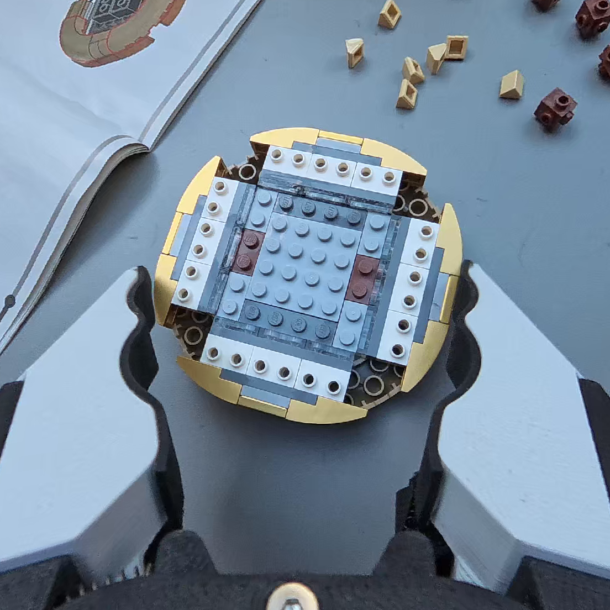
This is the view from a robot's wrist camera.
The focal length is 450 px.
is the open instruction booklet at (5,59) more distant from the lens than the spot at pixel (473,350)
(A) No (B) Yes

B

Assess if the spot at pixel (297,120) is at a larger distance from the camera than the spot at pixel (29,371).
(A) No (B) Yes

B

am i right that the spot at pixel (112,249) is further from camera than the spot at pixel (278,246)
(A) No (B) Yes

B

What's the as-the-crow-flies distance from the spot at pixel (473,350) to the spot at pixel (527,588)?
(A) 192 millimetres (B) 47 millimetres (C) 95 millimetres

B

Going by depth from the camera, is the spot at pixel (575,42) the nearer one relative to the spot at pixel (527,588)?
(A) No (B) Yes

A

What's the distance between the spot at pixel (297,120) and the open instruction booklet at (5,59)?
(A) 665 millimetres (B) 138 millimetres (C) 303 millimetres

B

